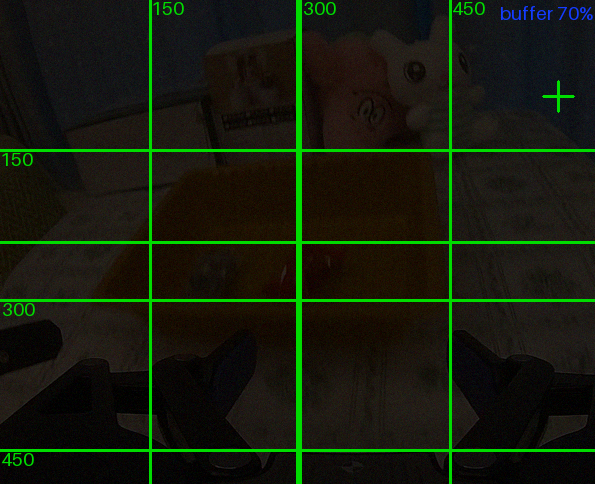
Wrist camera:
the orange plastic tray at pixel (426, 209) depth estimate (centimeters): 31.5
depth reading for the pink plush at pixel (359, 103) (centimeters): 53.7
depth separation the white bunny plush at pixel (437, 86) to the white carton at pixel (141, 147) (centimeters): 12.9
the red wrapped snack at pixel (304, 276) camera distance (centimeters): 33.7
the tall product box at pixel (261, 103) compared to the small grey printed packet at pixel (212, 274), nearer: small grey printed packet
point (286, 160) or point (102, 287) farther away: point (286, 160)
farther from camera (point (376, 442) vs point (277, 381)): point (277, 381)
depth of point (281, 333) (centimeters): 30.5
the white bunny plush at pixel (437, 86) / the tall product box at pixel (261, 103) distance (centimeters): 23.8
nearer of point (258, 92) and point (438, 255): point (438, 255)
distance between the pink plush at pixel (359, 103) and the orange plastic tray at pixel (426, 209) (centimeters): 27.6
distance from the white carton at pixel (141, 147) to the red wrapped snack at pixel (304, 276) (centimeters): 40.5
